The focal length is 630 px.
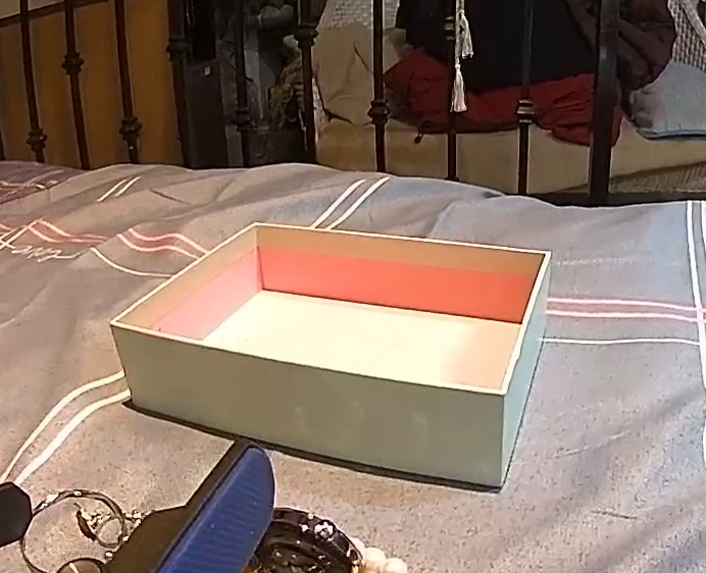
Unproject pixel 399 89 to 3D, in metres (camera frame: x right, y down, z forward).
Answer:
(0.104, -0.494, 1.527)

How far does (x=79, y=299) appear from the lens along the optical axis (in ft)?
1.38

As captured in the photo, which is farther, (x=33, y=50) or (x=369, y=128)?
(x=369, y=128)

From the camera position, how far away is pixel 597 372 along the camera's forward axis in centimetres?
31.5

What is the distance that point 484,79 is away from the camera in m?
1.48

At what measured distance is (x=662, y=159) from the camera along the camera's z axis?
4.282 feet

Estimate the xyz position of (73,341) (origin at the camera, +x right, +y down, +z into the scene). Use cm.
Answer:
(-17.9, 3.4, 36.9)

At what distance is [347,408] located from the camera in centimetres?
25.8

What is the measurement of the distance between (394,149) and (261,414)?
1207 mm

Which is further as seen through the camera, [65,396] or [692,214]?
[692,214]

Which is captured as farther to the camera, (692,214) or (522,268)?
(692,214)

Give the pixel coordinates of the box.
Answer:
[340,355]

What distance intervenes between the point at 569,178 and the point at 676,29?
731 mm

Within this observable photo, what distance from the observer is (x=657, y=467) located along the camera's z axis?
0.765 feet

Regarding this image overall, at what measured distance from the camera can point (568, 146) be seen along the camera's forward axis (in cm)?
134.3

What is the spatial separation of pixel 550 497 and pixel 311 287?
0.764ft

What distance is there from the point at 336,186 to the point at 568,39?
1215 millimetres

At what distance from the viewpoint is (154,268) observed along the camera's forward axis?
0.47 meters
